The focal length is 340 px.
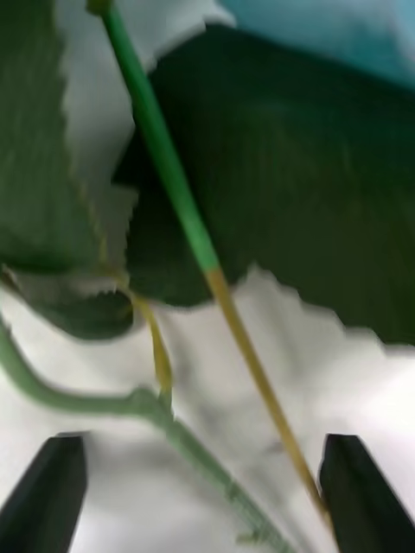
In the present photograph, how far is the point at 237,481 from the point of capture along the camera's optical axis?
0.115 metres

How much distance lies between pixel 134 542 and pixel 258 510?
4.4 cm

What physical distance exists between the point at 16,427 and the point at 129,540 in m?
0.055

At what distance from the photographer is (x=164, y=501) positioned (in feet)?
0.368

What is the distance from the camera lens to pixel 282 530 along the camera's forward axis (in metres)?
0.122

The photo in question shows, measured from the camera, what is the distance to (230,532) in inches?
4.68

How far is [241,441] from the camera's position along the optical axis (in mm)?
113

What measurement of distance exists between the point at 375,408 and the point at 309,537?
5.6 cm

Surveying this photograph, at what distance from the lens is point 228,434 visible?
111 mm

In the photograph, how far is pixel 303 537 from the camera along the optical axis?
0.409 feet

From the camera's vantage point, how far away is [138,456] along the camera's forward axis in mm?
107

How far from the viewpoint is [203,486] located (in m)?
0.113

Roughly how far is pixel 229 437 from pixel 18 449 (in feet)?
0.213

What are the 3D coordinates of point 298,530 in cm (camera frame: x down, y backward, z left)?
(9.4, -12.4, -3.4)

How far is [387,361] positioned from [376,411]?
0.019 meters

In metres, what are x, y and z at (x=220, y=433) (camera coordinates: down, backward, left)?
(0.052, -0.111, -0.005)

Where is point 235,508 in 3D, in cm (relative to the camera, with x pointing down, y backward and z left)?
(8.1, -11.7, -1.0)

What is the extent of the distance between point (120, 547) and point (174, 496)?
2.5 cm
